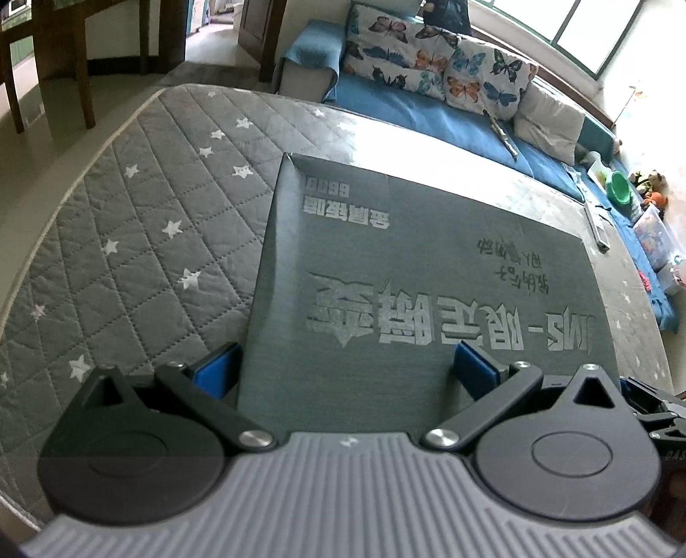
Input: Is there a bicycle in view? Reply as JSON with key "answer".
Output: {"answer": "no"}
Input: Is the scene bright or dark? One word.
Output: Bright
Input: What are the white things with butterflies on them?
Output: They are cushions.
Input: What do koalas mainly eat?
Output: Koalas mainly eat eucalyptus leaves.
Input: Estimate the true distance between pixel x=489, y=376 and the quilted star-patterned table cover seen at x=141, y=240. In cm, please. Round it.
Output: about 34 cm
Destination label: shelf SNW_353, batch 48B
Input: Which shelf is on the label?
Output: The label gives shelf SNW_353.
